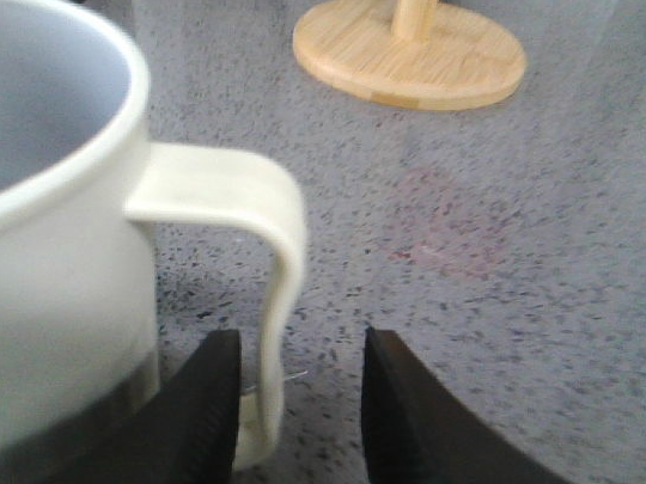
As for the point at x=266, y=65 and the point at x=233, y=265, the farther away is the point at x=266, y=65.
In camera coordinates, the point at x=567, y=287 has a depth of 20.7 centimeters.
Taking the point at x=13, y=285 as the reference, the point at x=225, y=96 is farther away by 21.8 centimeters.
